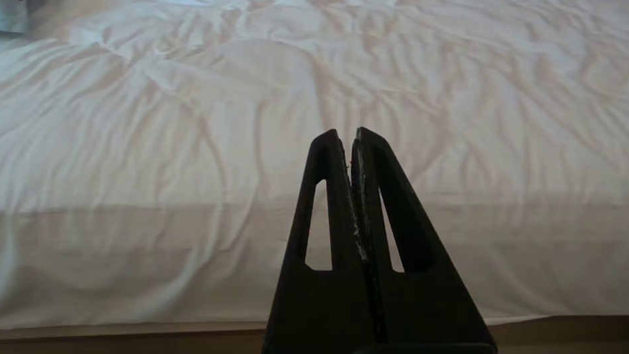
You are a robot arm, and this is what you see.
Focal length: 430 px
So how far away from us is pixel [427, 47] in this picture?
around 62.8 cm
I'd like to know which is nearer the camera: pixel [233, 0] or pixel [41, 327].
pixel [41, 327]
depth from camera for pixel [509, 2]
around 73.7 cm
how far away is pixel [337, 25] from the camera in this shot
around 68.5 cm
